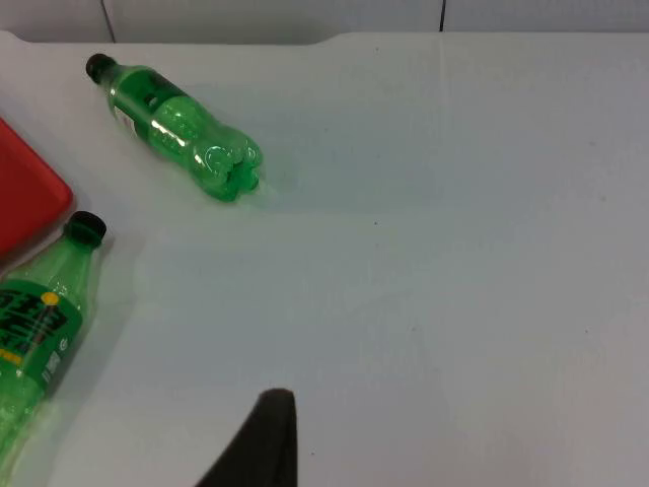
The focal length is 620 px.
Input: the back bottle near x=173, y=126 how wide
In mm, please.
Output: 58 millimeters
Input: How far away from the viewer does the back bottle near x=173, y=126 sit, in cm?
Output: 54.2 centimeters
